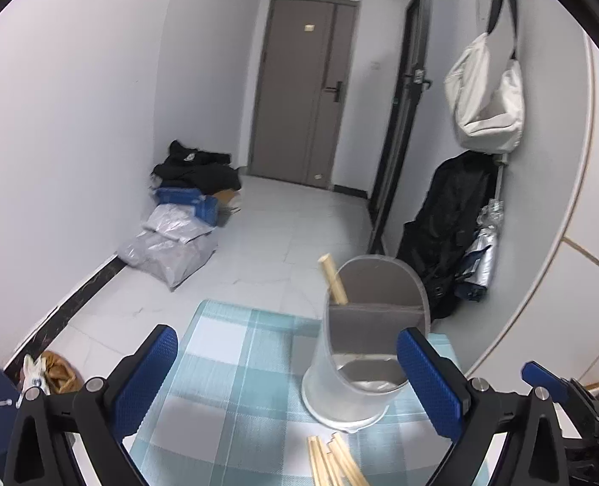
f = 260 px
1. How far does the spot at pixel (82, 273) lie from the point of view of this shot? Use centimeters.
77.5 centimeters.
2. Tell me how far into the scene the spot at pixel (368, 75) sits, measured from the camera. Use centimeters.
201.8 centimeters.
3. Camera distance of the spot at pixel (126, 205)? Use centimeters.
101.3 centimeters.
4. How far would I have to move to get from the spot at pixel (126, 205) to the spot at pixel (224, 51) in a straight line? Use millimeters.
1369 millimeters.
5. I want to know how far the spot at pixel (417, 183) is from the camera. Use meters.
1.053 meters.
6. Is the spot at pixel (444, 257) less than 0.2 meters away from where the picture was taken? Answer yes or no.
No.
